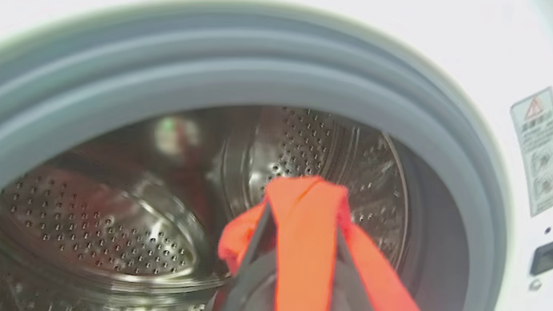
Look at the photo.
Q1. Need to know if the drum at [99, 222] is further from the camera than the surface at [423, 6]. Write 1 for yes and 0 for no.
A1. 1

Q2. Based on this photo, what's the distance between the surface at [505, 148] and the drum at [99, 222]? Roughly is fine.
A2. 531 millimeters

Q3. Between the surface at [209, 92] and the surface at [423, 6], what's the distance? Roughly is fine.
A3. 91 millimeters

Q4. What distance is the surface at [211, 177] from the camera at? Roughly is fine.
A4. 586 millimeters

